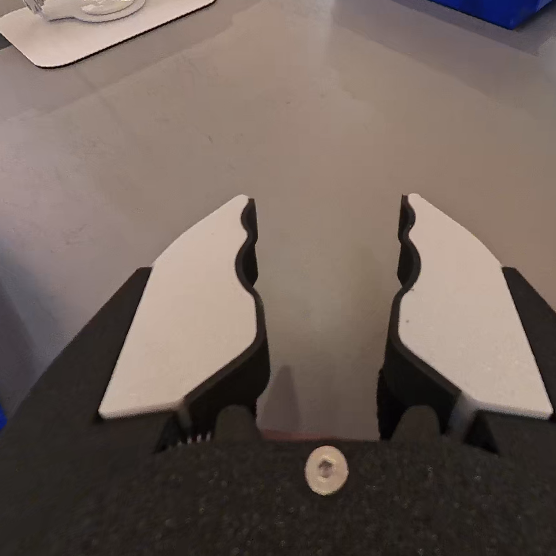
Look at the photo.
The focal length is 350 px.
In three-dimensional space, how far apart are the spot at pixel column 165, row 336 and the spot at pixel column 309, row 389? No need to be exact. Reply in plain English.
Estimated: 5 inches.

what is distance of the spot at pixel column 59, row 36 to the camera
No need to be exact. Reply in plain English.
Its depth is about 16 inches.

Give me the range from the camera to the spot at pixel column 165, row 336. No need to be exact. Reply in plain English.
I'd say 3 inches.

I want the one farther from the camera, the spot at pixel column 398, row 174 or the spot at pixel column 174, row 440. Reply in plain English.
It would be the spot at pixel column 398, row 174.

Estimate the distance from the camera to the spot at pixel column 409, row 140. No need to be exact. Reply in plain English.
10 inches, roughly.

Please estimate how far the spot at pixel column 398, row 174 lies from the spot at pixel column 174, row 440. No need to be exact. Reply in plain English.
About 9 inches.

Which one's further back, the spot at pixel column 351, row 216 or the spot at pixel column 309, row 389? Reply in plain English.
It would be the spot at pixel column 351, row 216.

